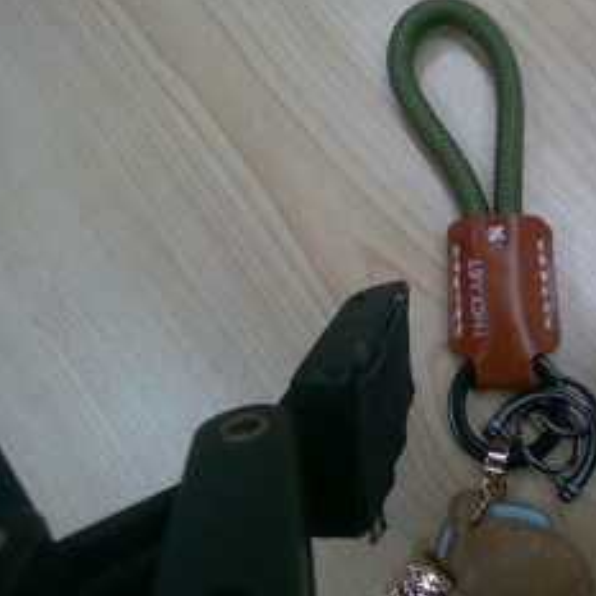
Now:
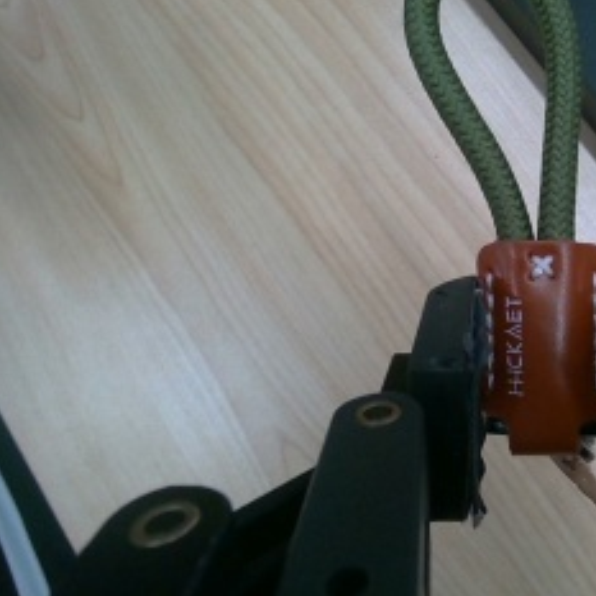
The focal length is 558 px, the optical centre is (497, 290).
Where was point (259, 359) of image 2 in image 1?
[325, 142]
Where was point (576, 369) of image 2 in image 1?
moved
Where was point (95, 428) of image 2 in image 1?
[51, 265]
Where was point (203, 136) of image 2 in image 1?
out of view
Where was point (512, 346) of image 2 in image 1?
moved
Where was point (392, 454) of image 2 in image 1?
on the gripper
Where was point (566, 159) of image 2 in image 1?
moved
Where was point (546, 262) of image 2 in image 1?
moved
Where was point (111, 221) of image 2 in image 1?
out of view
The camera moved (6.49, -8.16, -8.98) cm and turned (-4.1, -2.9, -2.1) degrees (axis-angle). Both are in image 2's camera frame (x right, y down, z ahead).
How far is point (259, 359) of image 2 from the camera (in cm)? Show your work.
Match in image 1: (325, 142)
Lens distortion: small
Corrected for the turn = (325, 142) rotated by (4.1, 2.9, 2.1) degrees = (358, 95)
Parallax in y = 95 - 359 = -264 px
Pixels from centre = 95 - 290 = -195 px
Depth = (focal length * move down - pixels from centre * move ahead) / parallax = (558 * (-8.16) - (-195) * (-8.98)) / (-264) = (-4553.28 - 1751.1) / (-264) = -6304.38 / (-264) = 23.9 cm
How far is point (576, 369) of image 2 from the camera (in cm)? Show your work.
Match in image 1: it moved, so can't triangulate
Depth ≈ 9.6 cm
